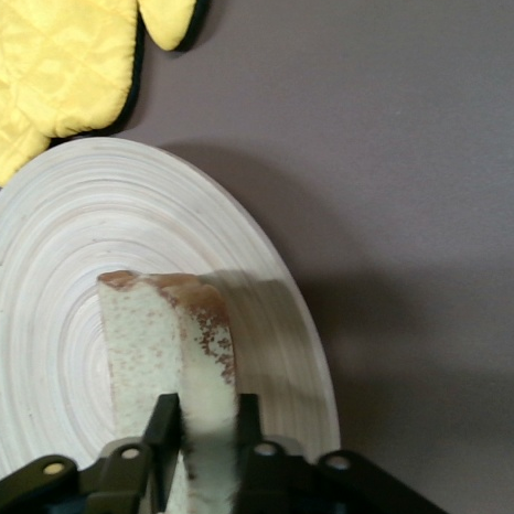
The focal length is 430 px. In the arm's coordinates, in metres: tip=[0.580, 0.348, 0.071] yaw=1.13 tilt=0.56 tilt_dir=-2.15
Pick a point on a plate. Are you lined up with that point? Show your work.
Plate: pixel (98, 205)
Where the gripper would land: (266, 382)
Offset right in the image ≈ -0.109 m
Offset up in the image ≈ 0.091 m
Image right, in the arm's axes = (cos(yaw), sin(yaw)) = (cos(1.13), sin(1.13)) = (0.427, 0.904)
Image up, in the arm's axes = (-sin(yaw), cos(yaw)) = (-0.904, 0.427)
Move = offset right · image right + offset up · image up = -0.109 · (0.427, 0.904) + 0.091 · (-0.904, 0.427) = (-0.129, -0.060) m
Target = tip + move = (0.580, 0.348) + (-0.129, -0.060) = (0.451, 0.288) m
Distance to move = √((-0.129)² + (-0.060)²) = 0.142 m
Lined up (within 0.02 m)? 0.142 ≥ 0.02, so no
